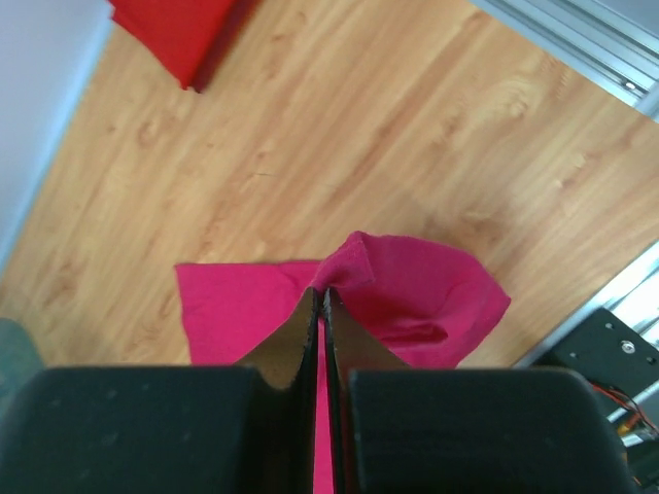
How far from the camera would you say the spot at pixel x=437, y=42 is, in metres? 0.403 m
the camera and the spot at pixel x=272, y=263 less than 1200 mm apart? yes
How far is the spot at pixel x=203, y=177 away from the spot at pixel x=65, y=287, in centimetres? 36.0 cm
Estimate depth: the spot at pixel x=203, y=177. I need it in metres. 0.540 m
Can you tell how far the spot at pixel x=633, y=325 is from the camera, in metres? 0.350 m
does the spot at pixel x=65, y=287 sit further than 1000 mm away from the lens no
